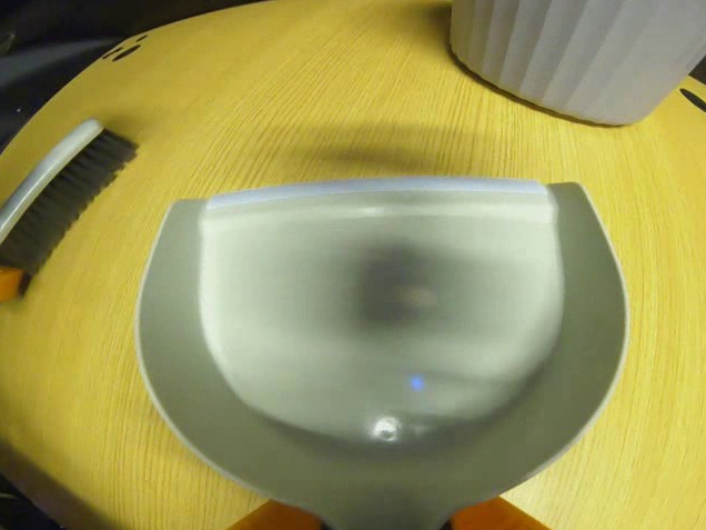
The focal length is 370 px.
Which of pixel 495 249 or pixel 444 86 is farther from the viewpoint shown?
pixel 444 86

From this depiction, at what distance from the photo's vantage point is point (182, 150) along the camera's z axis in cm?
22.1

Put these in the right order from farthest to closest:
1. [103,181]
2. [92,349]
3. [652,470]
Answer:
[103,181] → [92,349] → [652,470]

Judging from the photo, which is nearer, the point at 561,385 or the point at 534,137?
the point at 561,385

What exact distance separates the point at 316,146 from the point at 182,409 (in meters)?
0.176

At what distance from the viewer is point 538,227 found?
15.9cm

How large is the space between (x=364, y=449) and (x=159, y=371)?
0.306 feet

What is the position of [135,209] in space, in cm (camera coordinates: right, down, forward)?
(-14.4, -4.8, 20.4)

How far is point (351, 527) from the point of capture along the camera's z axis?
0.267ft

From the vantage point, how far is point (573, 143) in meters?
0.196

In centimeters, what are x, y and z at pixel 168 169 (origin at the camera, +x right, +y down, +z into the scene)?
(-12.7, -7.9, 21.5)

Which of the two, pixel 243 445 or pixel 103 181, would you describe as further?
pixel 103 181

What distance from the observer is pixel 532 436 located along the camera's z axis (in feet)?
0.348

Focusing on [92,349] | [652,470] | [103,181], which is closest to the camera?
[652,470]

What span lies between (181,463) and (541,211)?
0.234m

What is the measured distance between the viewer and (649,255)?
0.157 meters

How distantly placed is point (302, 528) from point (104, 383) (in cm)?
15.0

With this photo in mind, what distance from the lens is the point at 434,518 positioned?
8.2cm

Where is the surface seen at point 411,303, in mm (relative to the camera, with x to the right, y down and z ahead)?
(26, 20, 158)

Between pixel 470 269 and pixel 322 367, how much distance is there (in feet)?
0.278

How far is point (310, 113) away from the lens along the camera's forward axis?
0.729 ft

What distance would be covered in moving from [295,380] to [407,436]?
5.7cm

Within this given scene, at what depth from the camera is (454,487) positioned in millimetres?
96
